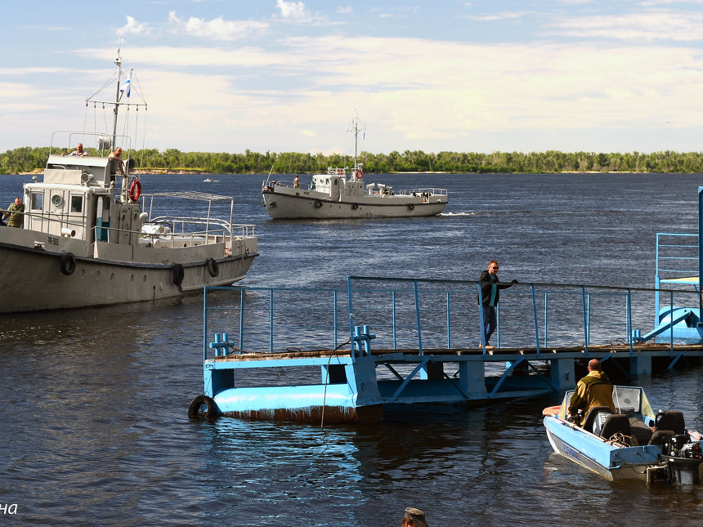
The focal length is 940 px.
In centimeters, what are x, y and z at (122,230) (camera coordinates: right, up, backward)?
(-780, 111, -3159)

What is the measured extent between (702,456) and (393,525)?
5.00 m

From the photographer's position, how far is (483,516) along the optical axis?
44.0ft

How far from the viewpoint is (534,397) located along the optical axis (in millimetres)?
21007

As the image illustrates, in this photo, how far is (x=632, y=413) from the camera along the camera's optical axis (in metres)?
15.7

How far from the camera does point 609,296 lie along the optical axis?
119ft

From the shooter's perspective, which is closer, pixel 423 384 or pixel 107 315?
pixel 423 384

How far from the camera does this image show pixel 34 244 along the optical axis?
28763 millimetres

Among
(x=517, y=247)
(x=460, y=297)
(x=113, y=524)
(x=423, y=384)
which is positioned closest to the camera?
(x=113, y=524)

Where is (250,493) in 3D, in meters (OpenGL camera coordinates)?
(-1.54, -3.50, -14.25)

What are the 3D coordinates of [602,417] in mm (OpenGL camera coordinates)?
(3986, -2438, -15101)

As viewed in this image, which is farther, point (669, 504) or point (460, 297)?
point (460, 297)

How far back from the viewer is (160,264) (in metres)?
33.4

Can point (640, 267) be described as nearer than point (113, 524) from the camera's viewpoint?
No

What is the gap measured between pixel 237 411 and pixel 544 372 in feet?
28.1

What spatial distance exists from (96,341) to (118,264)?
5.63 meters

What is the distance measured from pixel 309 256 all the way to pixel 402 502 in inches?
1555

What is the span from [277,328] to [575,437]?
48.3 ft

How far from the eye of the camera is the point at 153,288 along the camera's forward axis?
33.4m

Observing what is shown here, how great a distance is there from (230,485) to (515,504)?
14.3ft

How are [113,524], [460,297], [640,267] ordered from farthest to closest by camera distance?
[640,267]
[460,297]
[113,524]

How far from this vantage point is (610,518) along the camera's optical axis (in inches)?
524

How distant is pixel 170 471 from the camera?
15227 millimetres
